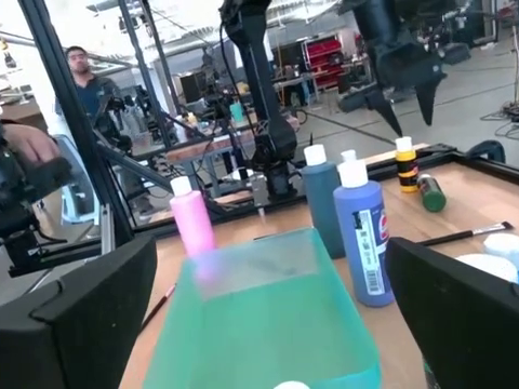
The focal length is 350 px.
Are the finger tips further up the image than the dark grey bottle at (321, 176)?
No.

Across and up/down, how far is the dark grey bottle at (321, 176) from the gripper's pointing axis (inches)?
Right: 3.8 inches, down: 3.6 inches.

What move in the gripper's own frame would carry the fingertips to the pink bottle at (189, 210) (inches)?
Left: 3.4 inches, down: 5.9 inches, forward: 14.7 inches.

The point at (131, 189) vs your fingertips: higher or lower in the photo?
Higher.

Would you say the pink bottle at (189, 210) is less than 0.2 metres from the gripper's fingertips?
No.

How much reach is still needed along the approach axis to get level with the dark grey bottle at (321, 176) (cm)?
35.1 centimetres.

